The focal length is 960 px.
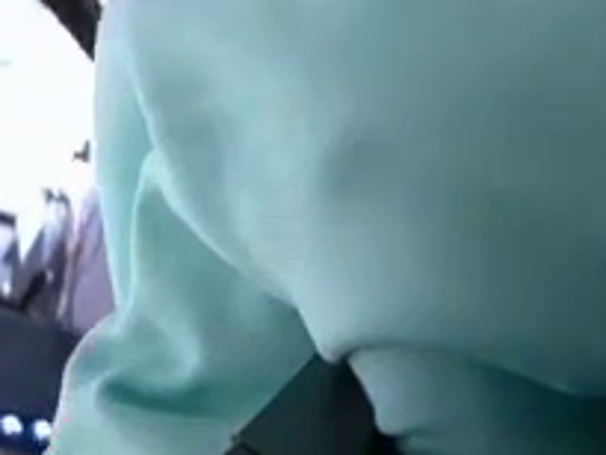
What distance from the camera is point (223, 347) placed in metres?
0.10

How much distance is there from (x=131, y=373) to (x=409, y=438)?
0.04 m

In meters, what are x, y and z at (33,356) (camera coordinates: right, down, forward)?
(-1.073, 0.518, 4.023)

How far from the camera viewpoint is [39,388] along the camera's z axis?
3920mm

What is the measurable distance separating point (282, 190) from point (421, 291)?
0.01 meters

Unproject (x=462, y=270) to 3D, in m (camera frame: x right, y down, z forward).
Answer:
(0.013, 0.003, 0.076)

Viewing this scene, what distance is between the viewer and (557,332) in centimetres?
7.5

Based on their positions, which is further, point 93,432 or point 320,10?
point 93,432

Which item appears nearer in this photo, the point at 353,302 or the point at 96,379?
the point at 353,302

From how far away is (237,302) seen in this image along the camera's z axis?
96mm

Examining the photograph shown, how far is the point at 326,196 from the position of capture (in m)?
0.08

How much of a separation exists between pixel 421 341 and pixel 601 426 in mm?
17

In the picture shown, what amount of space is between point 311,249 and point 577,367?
0.02 metres

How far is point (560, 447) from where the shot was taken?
77 millimetres

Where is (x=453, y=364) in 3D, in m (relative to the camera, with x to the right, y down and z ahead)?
(0.013, 0.011, 0.078)

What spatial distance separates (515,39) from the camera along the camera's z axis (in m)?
0.07

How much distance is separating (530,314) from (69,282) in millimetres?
4509

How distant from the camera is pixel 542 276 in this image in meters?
0.07

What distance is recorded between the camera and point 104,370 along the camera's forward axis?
0.10m
